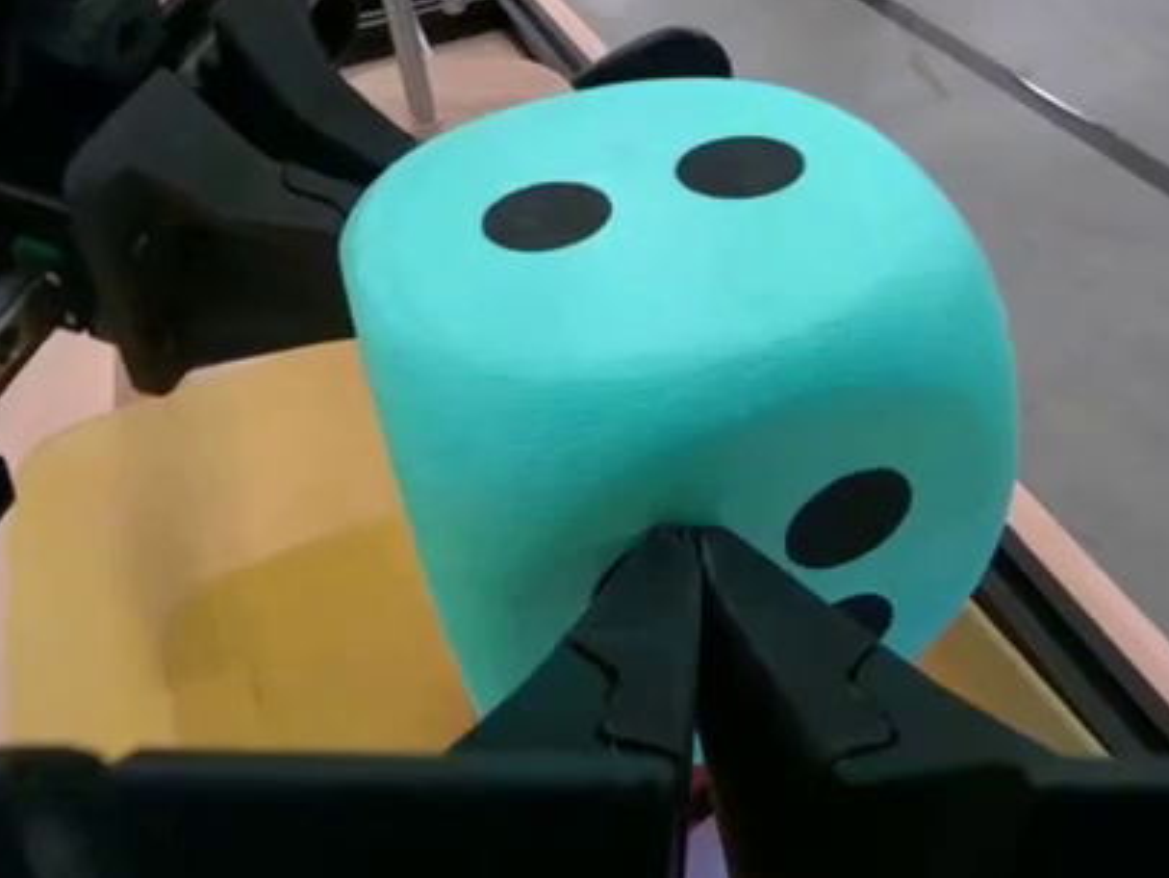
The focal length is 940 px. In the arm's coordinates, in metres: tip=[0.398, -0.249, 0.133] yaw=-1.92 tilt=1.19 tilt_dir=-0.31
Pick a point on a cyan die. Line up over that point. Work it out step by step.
Cyan die: at (679, 313)
Spot straight below the gripper: (696, 560)
Offset right in the image ≈ 0.001 m
Offset up in the image ≈ 0.016 m
Image right, in the arm's axes = (cos(yaw), sin(yaw)) = (cos(-1.92), sin(-1.92)) = (-0.342, -0.940)
Image up, in the arm's axes = (-sin(yaw), cos(yaw)) = (0.940, -0.342)
Move = offset right × image right + offset up × image up = 0.001 × (-0.342, -0.940) + 0.016 × (0.940, -0.342) = (0.015, -0.006) m
Goal = tip + move = (0.398, -0.249) + (0.015, -0.006) = (0.413, -0.255) m
Length of the move = √(0.015² + (-0.006)²) = 0.016 m
Lined up before moving (within 0.02 m)? 0.016 < 0.02, so yes
